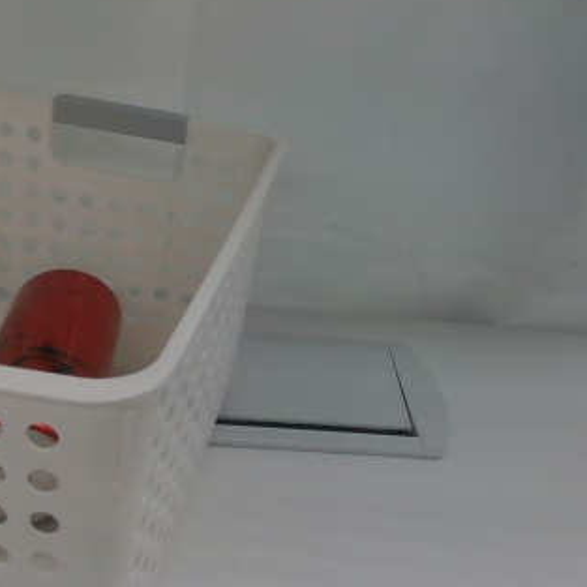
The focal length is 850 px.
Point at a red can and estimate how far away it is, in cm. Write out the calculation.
Location: (57, 334)
Opposite edges: (8, 312), (119, 330)
Size in the image = √((119 - 8)² + (330 - 312)²) = 112 px
Physical size ≈ 5.3 cm
Distance from the camera = focal length × physical size / size in the image = 850 × 5.3 / 112 = 40.2 cm
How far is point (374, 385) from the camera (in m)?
0.480
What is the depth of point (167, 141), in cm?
44.6
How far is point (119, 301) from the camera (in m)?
0.475
